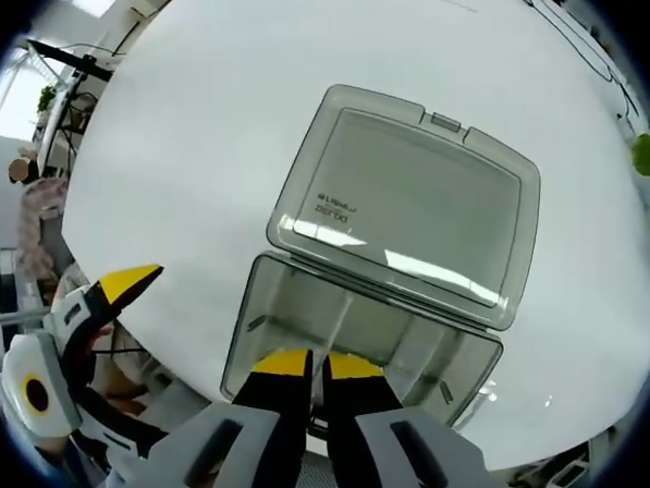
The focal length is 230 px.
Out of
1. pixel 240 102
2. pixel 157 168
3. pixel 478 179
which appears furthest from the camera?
pixel 157 168

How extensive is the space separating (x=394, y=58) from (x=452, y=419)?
0.963 feet

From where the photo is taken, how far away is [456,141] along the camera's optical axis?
0.124 m

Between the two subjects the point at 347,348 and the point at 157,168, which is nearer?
the point at 347,348

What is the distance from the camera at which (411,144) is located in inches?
5.13

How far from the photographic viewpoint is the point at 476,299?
11.8 cm

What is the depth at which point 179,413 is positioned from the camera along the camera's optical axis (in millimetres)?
165

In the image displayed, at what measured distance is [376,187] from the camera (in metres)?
0.134

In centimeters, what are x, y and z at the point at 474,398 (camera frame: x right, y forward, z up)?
(9.8, 10.1, -9.9)

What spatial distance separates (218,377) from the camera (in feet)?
0.610

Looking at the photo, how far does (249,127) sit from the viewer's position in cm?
17.8

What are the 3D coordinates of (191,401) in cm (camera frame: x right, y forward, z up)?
(-15.2, 18.5, -18.1)

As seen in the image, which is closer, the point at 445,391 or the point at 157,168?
the point at 445,391

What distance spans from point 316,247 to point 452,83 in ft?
0.618

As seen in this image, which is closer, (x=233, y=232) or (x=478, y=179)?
(x=478, y=179)

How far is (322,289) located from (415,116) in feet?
0.450

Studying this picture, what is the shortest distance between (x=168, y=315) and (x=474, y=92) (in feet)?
1.229

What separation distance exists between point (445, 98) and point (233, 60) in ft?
0.739

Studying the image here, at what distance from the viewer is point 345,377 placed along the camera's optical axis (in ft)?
0.268

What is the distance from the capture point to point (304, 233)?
0.442 ft

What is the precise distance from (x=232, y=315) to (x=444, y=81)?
280 millimetres

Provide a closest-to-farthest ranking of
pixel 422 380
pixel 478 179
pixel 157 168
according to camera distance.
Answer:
pixel 478 179
pixel 422 380
pixel 157 168

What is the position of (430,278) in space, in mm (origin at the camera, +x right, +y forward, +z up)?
(62, 125, -20)
